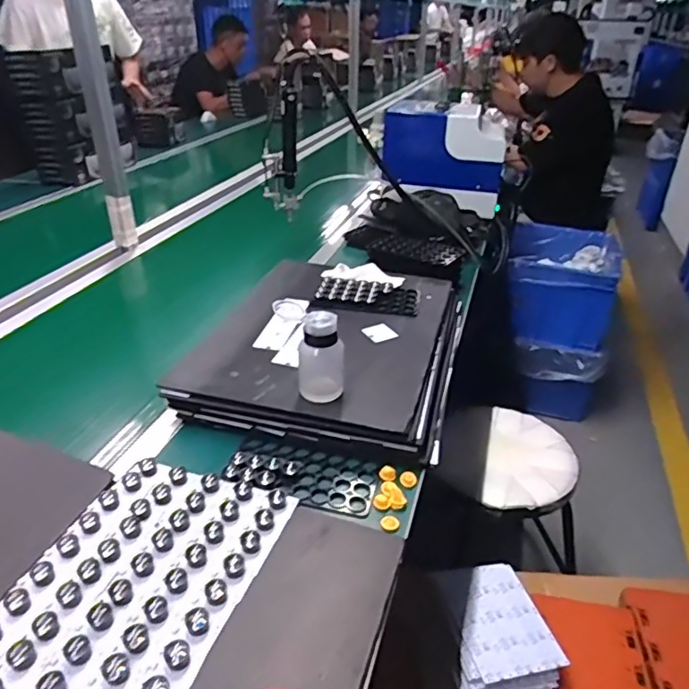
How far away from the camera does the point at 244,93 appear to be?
2.65 m

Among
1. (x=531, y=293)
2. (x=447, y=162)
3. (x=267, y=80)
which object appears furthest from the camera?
(x=267, y=80)

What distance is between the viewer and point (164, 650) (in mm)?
500

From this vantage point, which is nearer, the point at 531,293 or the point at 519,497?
the point at 519,497

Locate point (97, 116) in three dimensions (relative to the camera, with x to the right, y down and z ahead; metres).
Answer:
(-0.509, -0.468, 1.150)

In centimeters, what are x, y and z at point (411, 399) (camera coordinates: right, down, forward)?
(9.2, 7.6, 77.1)

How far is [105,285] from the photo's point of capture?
4.462ft

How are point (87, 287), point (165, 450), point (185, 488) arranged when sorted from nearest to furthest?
point (185, 488)
point (165, 450)
point (87, 287)

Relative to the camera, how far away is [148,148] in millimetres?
2115

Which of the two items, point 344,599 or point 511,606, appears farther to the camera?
point 511,606

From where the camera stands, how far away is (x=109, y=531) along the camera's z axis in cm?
61.9

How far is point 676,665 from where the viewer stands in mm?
830

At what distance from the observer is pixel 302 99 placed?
2671 mm

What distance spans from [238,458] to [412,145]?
105.0 centimetres

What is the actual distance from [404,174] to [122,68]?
132.4 centimetres

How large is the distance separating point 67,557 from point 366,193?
4.009 ft

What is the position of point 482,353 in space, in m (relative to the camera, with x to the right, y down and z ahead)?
(0.451, 0.031, 1.825)

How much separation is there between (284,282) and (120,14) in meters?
1.62

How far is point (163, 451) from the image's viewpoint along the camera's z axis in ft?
2.46

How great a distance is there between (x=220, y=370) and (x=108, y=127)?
68.4cm

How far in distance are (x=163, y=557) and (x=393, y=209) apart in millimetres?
1004

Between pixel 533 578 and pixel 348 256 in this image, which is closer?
pixel 533 578

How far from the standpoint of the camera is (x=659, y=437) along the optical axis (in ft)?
5.60
